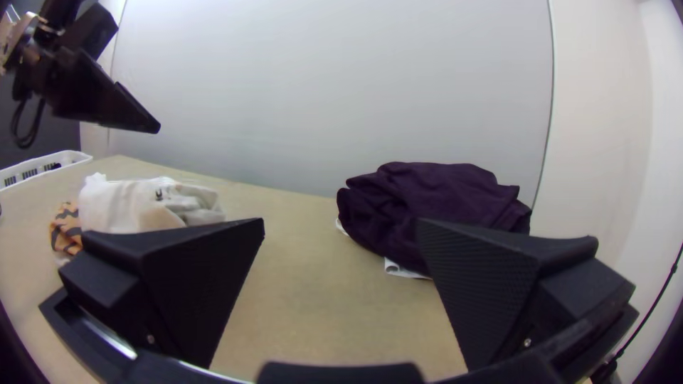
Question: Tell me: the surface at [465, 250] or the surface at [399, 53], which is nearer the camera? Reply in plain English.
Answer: Comparing the surface at [465, 250] and the surface at [399, 53], the smaller distance from the camera belongs to the surface at [465, 250].

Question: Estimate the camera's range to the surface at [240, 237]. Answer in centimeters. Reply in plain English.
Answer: Measured from the camera, the surface at [240, 237] is 8.2 cm away.

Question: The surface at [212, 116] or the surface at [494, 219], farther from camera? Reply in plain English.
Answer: Of the surface at [212, 116] and the surface at [494, 219], the one with the larger depth is the surface at [212, 116].

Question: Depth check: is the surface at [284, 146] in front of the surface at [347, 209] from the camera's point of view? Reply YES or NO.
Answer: NO

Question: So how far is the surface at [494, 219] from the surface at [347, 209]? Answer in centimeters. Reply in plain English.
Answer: A string stretched from the surface at [494, 219] to the surface at [347, 209] would measure 22.4 cm.

